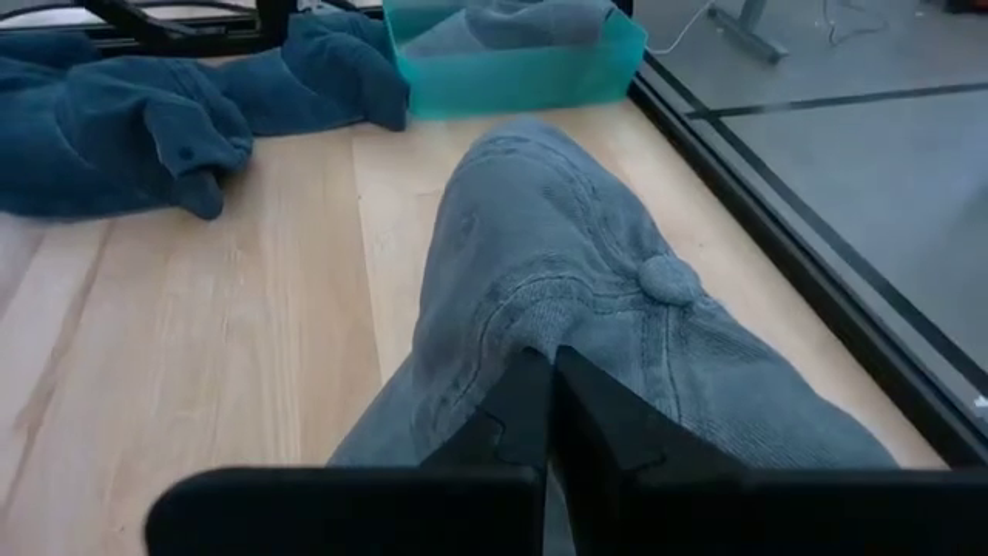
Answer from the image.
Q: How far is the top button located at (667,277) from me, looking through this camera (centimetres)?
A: about 12.5 cm
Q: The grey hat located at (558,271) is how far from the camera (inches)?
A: about 4.6 in
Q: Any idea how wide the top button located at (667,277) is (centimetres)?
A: about 1.5 cm
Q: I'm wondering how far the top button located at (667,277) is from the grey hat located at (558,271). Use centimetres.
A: about 3.0 cm
